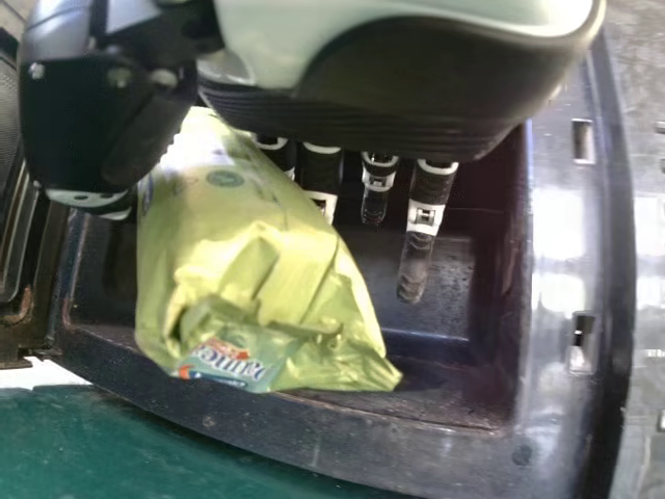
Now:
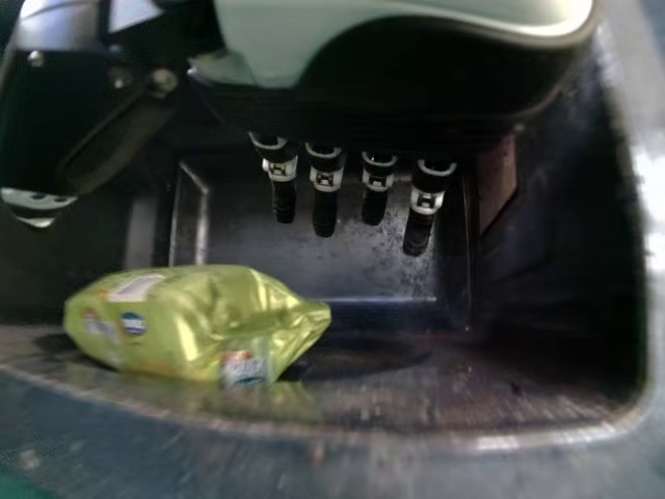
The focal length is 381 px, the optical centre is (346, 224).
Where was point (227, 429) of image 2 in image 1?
[331, 408]
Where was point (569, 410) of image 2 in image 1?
[483, 424]
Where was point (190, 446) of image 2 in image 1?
[312, 416]
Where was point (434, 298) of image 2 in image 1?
[465, 339]
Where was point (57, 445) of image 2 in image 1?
[228, 414]
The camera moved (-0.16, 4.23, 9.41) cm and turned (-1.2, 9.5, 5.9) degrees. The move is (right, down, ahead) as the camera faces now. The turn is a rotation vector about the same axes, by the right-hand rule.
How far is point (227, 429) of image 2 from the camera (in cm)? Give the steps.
In image 1: (331, 408)
Lens distortion: too large to triangulate
Depth ≈ 6.4 cm
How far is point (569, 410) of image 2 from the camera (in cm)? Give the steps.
In image 1: (483, 424)
Lens distortion: too large to triangulate
Depth ≈ 6.2 cm
